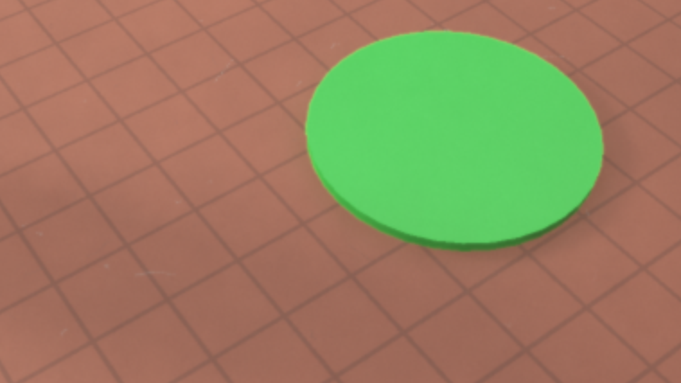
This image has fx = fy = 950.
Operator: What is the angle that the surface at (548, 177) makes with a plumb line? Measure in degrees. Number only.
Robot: 90
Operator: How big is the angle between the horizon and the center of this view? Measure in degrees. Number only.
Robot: 49
